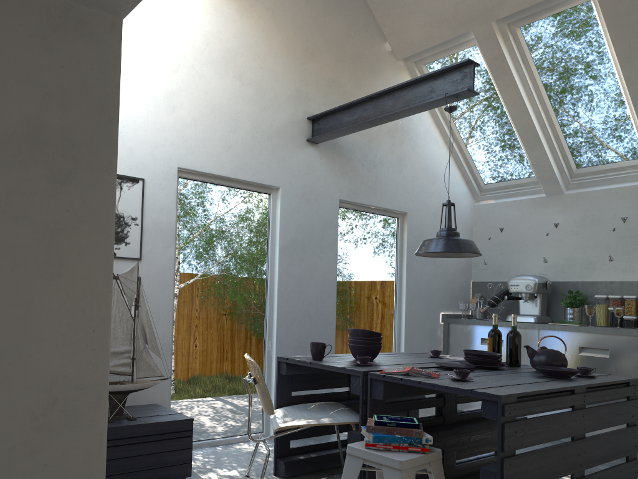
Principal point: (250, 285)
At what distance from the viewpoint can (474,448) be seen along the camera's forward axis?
3576 millimetres

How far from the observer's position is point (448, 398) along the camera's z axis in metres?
3.40

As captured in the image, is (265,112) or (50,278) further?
(265,112)

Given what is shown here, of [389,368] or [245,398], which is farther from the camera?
[245,398]

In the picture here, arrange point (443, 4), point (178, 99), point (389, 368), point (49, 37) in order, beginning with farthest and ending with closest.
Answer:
point (443, 4)
point (178, 99)
point (389, 368)
point (49, 37)

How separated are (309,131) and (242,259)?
133 centimetres

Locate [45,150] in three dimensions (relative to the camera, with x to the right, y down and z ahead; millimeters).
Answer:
(-662, -437, 1759)

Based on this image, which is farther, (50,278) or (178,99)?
(178,99)

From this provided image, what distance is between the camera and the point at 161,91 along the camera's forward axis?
157 inches

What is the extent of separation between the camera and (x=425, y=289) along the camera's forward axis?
578cm

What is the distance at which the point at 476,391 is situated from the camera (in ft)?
8.12

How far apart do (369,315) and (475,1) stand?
292 cm

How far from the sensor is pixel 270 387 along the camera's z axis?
4.63 meters

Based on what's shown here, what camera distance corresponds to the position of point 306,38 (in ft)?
15.7

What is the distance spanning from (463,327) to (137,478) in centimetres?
392

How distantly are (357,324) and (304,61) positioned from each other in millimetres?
2455

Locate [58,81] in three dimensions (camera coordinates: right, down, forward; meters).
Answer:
(-0.62, -0.67, 1.78)

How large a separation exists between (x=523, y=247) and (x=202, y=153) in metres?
3.70

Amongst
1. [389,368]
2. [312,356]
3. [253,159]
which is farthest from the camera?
[253,159]

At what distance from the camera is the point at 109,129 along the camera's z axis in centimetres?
188

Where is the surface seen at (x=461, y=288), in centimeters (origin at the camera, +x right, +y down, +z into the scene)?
(237, 3, 615)

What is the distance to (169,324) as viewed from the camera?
4010mm

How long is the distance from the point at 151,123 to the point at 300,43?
1709 millimetres
